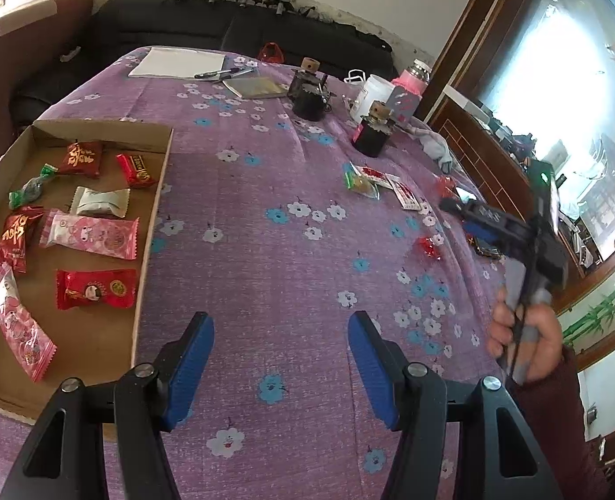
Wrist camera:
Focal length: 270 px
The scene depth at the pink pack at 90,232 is 17.0 cm.
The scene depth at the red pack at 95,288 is 15.0 cm.
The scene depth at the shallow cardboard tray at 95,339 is 14.5 cm.
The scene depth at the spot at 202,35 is 100.6 cm.
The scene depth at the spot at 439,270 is 34.4 cm.
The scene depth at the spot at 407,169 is 46.9 cm.
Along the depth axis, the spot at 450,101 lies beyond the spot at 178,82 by 83.5 cm.
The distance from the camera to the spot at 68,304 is 13.8 cm.
